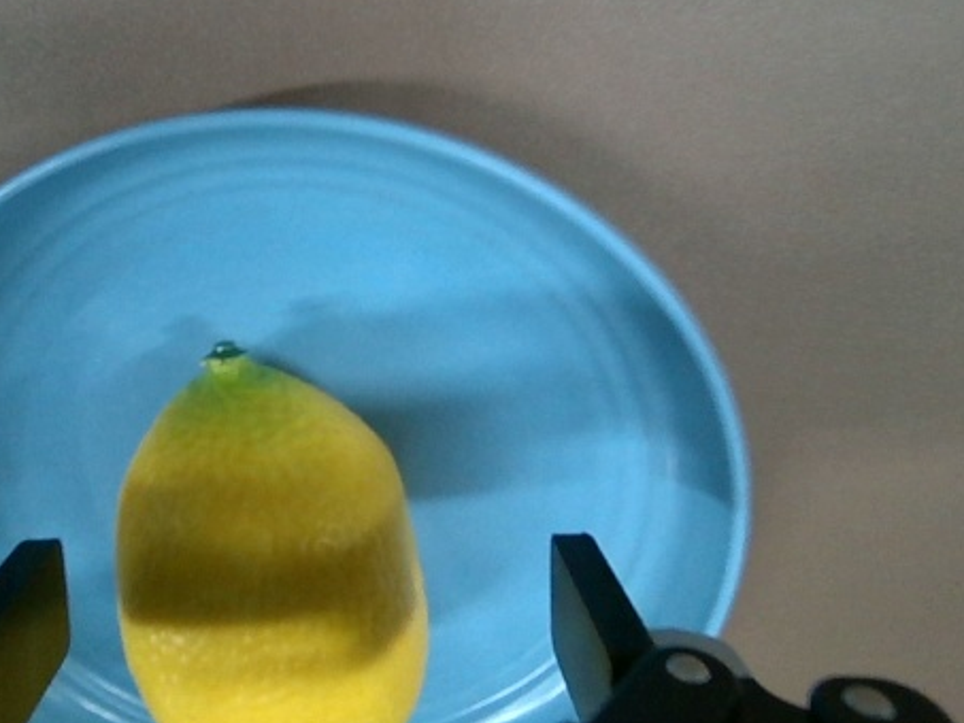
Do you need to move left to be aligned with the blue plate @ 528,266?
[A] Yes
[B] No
B
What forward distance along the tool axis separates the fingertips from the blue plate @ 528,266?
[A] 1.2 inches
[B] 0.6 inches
B
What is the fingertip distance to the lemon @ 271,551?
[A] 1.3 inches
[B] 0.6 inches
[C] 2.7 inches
B
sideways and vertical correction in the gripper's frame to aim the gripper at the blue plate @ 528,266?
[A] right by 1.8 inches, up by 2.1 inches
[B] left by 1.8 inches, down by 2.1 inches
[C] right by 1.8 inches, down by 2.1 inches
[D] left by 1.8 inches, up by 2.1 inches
A
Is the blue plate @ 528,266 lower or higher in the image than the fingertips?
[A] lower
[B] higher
B
